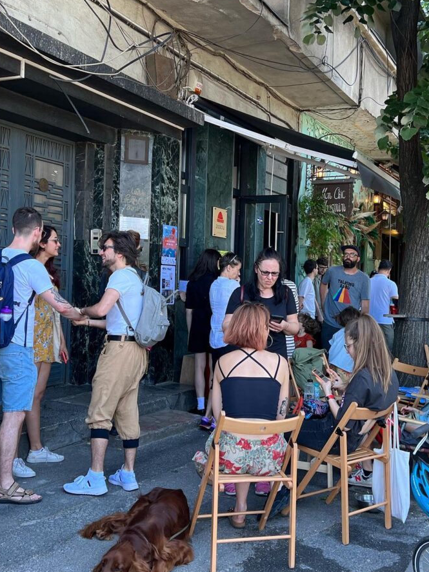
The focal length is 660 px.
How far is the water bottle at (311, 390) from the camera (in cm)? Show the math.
Opposite edges: (312, 381), (312, 398)
Actual span ~ 15.2 cm
Apparent span = 398 - 381 = 17 px
Depth = focal length * actual span / apparent span = 660 * 15.2 / 17 = 590.1 cm
